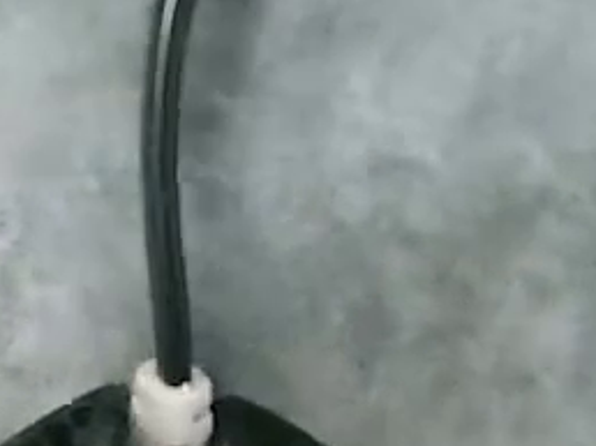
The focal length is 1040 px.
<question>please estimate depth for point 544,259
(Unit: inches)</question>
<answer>Roughly 4.4 in</answer>
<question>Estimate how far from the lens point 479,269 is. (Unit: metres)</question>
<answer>Roughly 0.112 m</answer>
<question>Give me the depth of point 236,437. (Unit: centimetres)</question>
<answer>Roughly 11.6 cm</answer>
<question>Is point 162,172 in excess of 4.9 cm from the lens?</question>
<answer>Yes</answer>
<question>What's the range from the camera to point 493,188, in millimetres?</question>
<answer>Roughly 108 mm</answer>
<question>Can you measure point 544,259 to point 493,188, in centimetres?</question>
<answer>Roughly 1.0 cm</answer>
